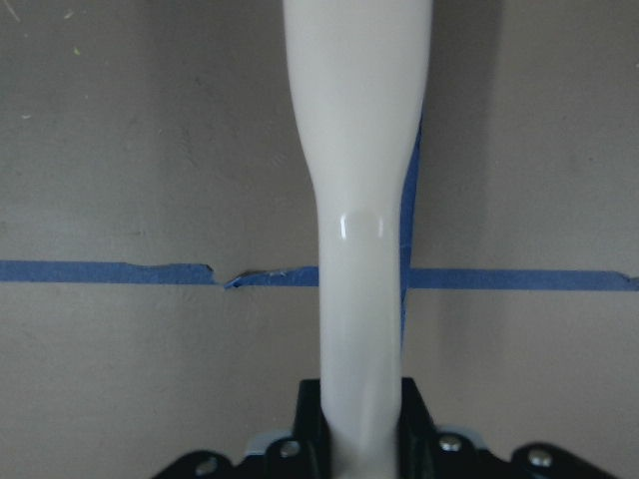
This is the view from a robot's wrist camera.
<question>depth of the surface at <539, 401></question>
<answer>9.2 in</answer>
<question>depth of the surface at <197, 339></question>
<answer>8.6 in</answer>
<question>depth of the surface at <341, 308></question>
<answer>5.0 in</answer>
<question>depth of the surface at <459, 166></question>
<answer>7.7 in</answer>
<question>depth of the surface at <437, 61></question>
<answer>7.2 in</answer>
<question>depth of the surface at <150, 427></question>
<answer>9.1 in</answer>
